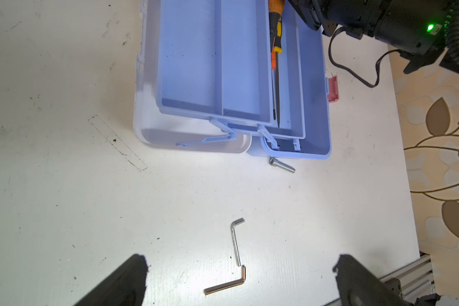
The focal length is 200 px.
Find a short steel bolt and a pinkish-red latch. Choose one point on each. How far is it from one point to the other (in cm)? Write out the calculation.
Short steel bolt: pixel (281, 165), depth ≈ 38.3 cm
Pinkish-red latch: pixel (332, 88), depth ≈ 38.1 cm
Gap across the image ≈ 17.3 cm
Depth gap = 38.3 - 38.1 = 0.2 cm
Straight-line distance = √(gap across the image² + depth gap²) = √(17.3² + 0.2²) = 17.3 cm
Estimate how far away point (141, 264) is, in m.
0.09
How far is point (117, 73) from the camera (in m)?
0.27
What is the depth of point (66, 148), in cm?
23.7
